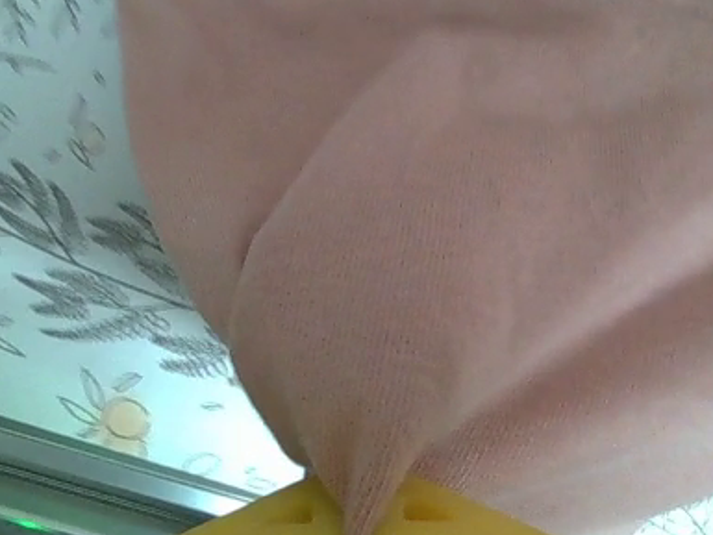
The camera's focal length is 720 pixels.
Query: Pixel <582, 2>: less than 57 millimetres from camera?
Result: no
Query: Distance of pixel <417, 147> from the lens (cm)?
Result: 12.3 centimetres
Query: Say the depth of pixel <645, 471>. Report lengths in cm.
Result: 13.5 centimetres
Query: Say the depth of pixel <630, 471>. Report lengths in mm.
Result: 134 millimetres
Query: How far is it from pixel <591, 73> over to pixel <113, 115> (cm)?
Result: 10.4 centimetres
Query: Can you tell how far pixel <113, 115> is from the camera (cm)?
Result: 16.3 centimetres
